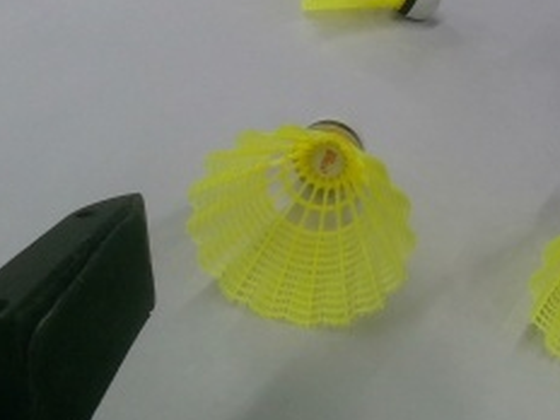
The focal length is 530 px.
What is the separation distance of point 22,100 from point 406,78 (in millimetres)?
185

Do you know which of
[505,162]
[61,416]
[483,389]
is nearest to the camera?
[61,416]

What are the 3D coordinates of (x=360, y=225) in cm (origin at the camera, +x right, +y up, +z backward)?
(2.8, -0.5, -17.9)

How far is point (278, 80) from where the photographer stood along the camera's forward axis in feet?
0.861

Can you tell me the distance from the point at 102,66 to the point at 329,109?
0.372 feet

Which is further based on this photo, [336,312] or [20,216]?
[20,216]

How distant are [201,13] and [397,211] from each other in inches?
8.31

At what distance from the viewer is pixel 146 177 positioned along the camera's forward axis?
210 mm

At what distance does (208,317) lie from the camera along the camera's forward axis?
0.169m

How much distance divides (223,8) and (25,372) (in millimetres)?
287

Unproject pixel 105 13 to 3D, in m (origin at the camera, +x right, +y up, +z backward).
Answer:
(-0.098, 0.111, -0.299)

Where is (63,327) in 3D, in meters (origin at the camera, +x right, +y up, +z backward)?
(-0.027, -0.014, -0.069)

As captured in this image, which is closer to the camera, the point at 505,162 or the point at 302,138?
the point at 302,138

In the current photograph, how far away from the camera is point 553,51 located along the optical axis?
1.004 ft

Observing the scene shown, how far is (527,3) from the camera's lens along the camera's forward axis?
35.1 cm

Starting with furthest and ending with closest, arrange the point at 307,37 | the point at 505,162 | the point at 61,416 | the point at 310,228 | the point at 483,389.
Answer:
the point at 307,37 → the point at 505,162 → the point at 310,228 → the point at 483,389 → the point at 61,416

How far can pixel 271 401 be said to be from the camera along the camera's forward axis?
150mm

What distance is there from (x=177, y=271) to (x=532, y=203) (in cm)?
14.5

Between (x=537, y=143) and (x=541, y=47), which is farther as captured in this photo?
(x=541, y=47)

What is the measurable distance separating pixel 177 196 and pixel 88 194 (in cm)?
3.3

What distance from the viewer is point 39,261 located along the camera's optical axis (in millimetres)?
72

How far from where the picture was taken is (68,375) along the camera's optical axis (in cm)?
7.0

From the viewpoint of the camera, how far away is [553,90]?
0.274 meters
